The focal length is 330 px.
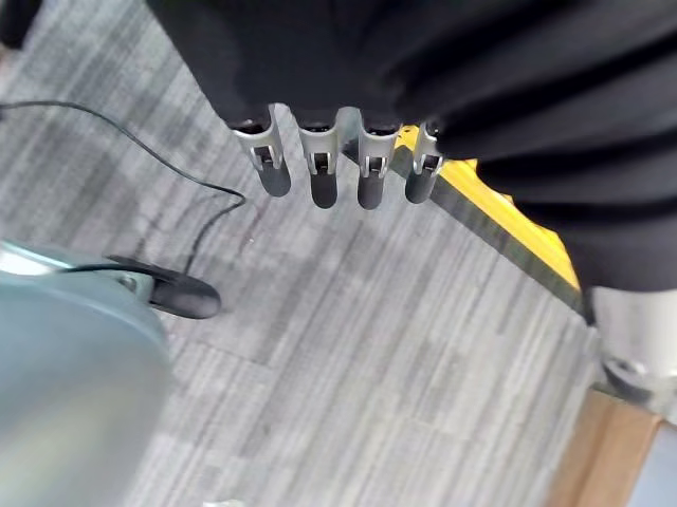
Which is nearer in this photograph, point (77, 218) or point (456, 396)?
point (77, 218)

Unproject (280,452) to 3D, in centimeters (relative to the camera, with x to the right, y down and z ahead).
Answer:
(-12.5, 34.8, 64.2)

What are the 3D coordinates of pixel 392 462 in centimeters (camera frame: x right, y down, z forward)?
(10.6, 41.9, 73.5)

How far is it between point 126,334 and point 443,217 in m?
0.656

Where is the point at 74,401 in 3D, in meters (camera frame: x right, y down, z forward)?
(-0.128, 0.061, 0.156)

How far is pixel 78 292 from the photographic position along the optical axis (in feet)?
0.579

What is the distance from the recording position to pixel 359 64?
6.2 centimetres

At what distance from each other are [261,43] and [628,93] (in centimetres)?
6.2

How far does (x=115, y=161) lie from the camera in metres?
0.522

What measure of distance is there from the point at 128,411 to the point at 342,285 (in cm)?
49.0

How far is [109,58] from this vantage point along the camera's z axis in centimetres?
50.6

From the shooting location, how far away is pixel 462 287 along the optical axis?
76.2 cm

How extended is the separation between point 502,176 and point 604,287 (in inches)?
1.07

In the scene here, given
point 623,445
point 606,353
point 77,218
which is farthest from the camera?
point 623,445

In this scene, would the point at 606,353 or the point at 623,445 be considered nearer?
the point at 606,353

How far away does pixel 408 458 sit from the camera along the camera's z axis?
29.57 inches

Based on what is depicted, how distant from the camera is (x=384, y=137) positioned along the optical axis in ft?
0.459

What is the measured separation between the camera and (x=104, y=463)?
0.580 ft

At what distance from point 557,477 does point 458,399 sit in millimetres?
491

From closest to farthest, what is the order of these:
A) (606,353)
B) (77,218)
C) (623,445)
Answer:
(606,353) < (77,218) < (623,445)

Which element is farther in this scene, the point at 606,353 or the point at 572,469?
the point at 572,469

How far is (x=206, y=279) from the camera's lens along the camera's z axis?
1.891ft

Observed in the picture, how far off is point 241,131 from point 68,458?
6.72 inches
